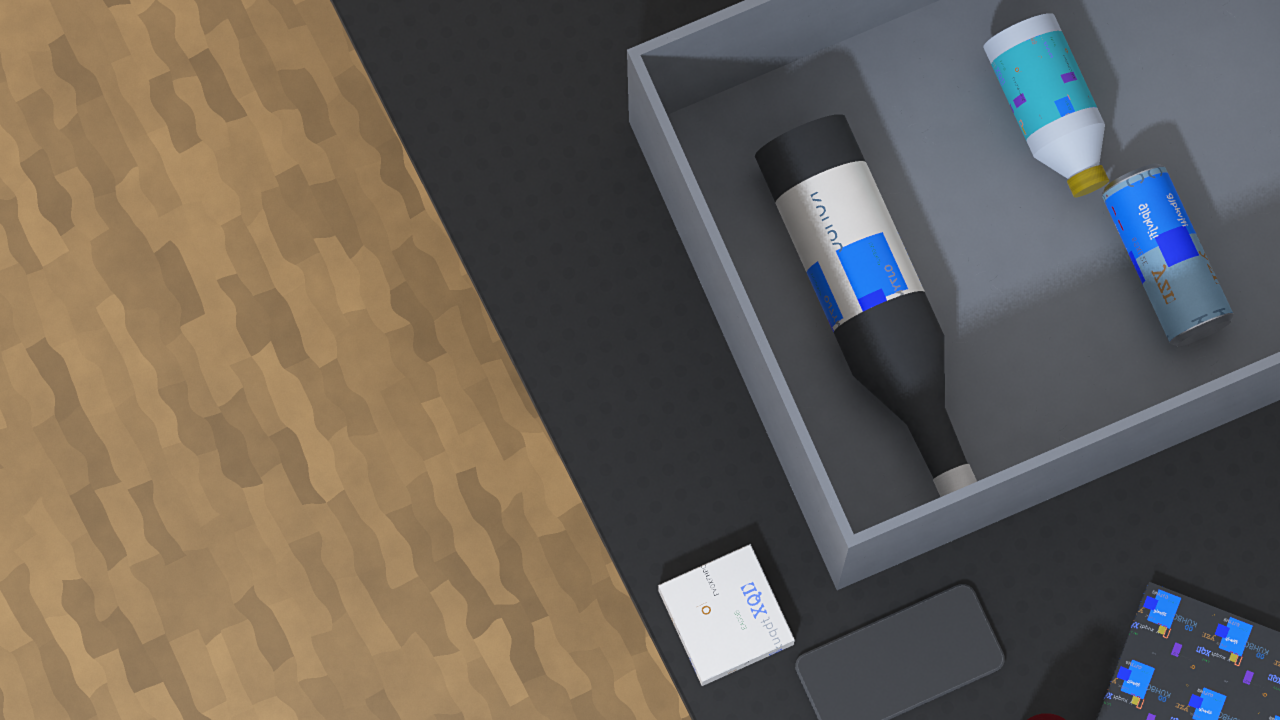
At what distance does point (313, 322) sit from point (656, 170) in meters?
0.823

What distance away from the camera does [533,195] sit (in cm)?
353.4

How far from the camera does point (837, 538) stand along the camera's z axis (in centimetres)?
330.8

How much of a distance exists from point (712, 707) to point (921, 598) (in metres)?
0.180

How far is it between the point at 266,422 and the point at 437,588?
22.3 cm

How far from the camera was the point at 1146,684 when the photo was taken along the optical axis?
344.5 cm

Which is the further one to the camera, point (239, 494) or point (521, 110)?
point (239, 494)

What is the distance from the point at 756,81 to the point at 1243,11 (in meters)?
0.384

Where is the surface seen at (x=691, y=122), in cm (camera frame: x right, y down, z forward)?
(4.0, -18.4, 354.1)

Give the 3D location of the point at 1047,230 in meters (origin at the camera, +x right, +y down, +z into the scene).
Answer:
(0.315, -0.100, 3.524)

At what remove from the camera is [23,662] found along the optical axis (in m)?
4.185

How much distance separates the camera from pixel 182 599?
4.196 m

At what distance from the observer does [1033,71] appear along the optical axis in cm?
348.7

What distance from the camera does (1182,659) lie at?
11.315 ft

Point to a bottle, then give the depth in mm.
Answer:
[866,283], 3440 mm

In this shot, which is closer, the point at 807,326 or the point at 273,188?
the point at 807,326

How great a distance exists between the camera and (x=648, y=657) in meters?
4.184
